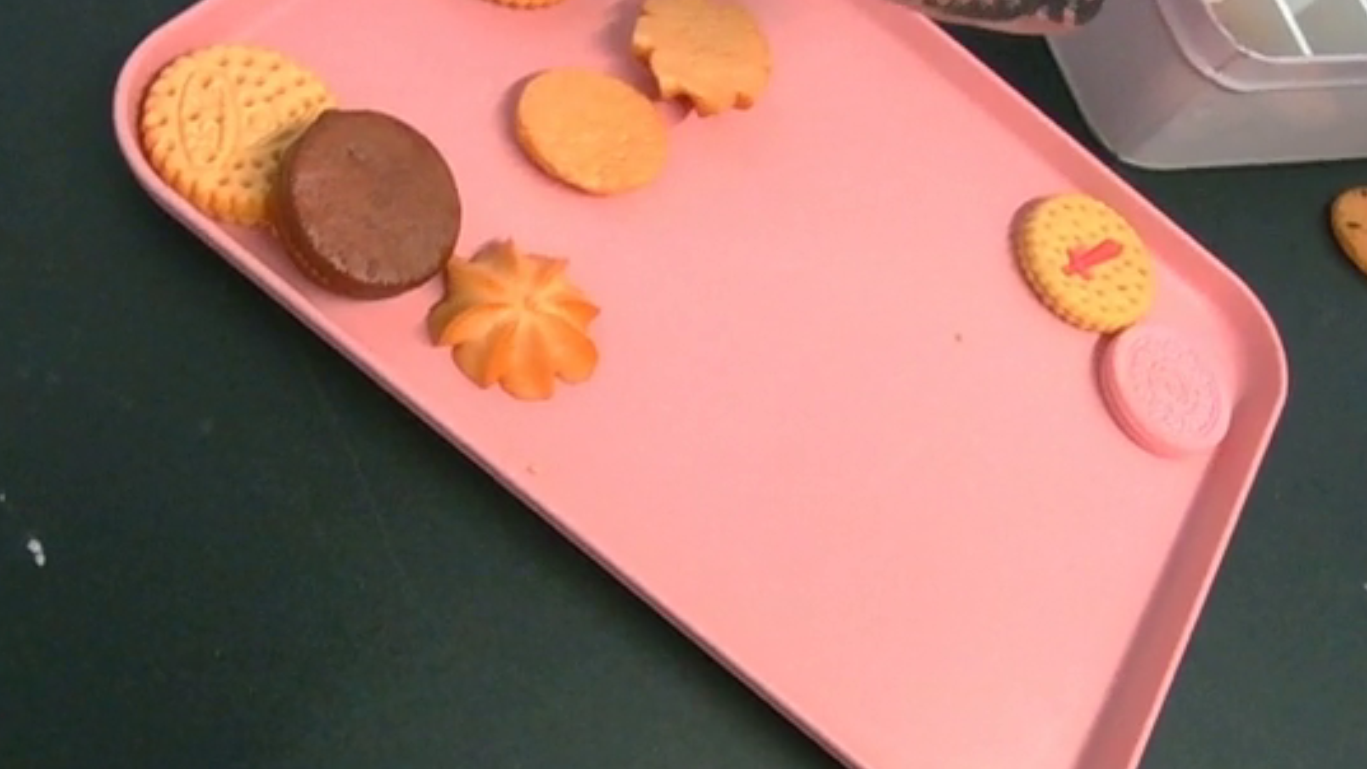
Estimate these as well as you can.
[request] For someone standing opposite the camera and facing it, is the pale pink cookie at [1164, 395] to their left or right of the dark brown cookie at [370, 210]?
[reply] left
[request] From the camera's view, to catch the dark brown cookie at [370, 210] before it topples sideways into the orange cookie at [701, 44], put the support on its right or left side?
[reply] right
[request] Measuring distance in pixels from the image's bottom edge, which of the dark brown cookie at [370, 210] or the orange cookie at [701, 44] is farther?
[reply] the orange cookie
